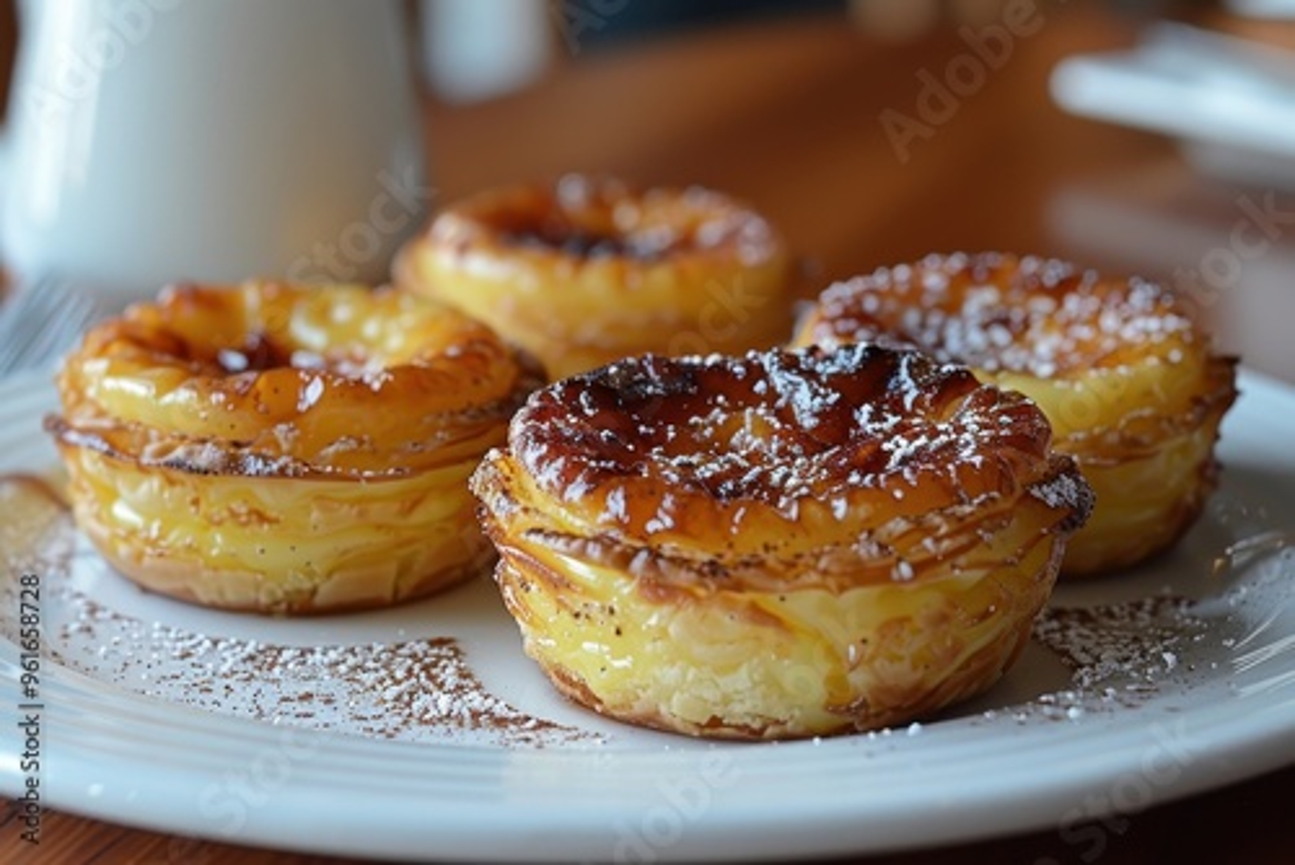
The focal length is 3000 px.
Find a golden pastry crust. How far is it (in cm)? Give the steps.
Pixel: (778, 539)
Edge pixels: (493, 539), (1083, 519)
Size in the image = sqrt((1083 - 493)**2 + (539 - 519)**2) = 590 px
True size ~ 7.7 cm
Depth = focal length * true size / size in the image = 3000 * 7.7 / 590 = 39.2 cm
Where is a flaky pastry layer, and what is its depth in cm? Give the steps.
Pixel: (286, 444)
Edge pixels: (58, 444), (503, 438)
Size in the image = sqrt((503 - 58)**2 + (444 - 438)**2) = 445 px
True size ~ 6.6 cm
Depth = focal length * true size / size in the image = 3000 * 6.6 / 445 = 44.5 cm
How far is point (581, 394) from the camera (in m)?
0.415
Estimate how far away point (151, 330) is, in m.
0.469
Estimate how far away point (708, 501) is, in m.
0.384
